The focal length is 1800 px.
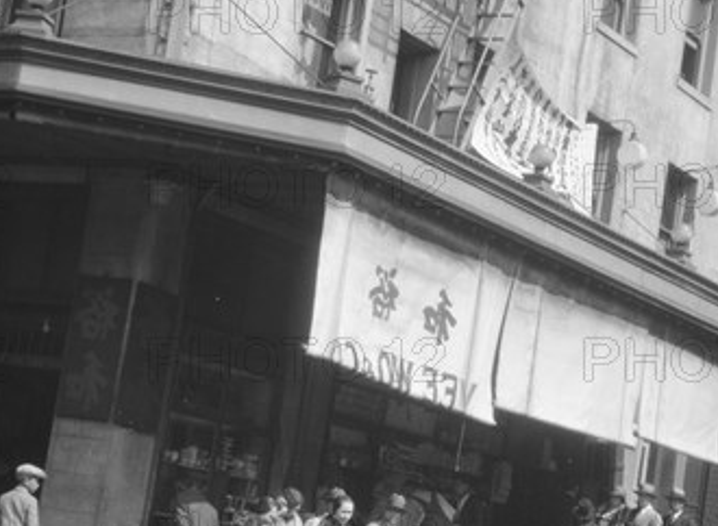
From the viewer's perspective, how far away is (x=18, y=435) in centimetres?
2004

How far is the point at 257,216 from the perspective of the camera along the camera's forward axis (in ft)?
67.9

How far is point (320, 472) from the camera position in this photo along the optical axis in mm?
21591

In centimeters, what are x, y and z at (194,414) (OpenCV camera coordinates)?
(-185, 170, 2025)

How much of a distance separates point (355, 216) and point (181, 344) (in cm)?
326

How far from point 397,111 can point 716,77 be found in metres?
9.51

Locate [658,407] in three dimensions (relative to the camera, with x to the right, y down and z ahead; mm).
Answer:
(3928, 1900, 23658)

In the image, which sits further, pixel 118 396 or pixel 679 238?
pixel 679 238

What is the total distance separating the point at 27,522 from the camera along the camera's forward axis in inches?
698

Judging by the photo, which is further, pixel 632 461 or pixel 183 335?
pixel 632 461

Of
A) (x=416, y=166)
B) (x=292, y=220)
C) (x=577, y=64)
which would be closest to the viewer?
(x=416, y=166)

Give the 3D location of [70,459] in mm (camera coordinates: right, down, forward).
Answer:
(-3041, 2077, 19007)

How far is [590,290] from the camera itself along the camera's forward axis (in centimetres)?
2188

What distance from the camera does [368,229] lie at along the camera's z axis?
17.9m

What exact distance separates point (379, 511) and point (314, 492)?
11.7 ft

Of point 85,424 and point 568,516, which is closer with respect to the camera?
point 85,424

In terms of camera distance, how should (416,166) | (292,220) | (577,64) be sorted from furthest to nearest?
(577,64)
(292,220)
(416,166)

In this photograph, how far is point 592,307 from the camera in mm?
21975

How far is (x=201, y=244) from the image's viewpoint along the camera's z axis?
20117 millimetres

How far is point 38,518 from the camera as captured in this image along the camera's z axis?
18.3m

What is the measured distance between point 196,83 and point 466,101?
5.30 metres

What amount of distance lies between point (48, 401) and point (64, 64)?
15.0 feet

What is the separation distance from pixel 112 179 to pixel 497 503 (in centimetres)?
870
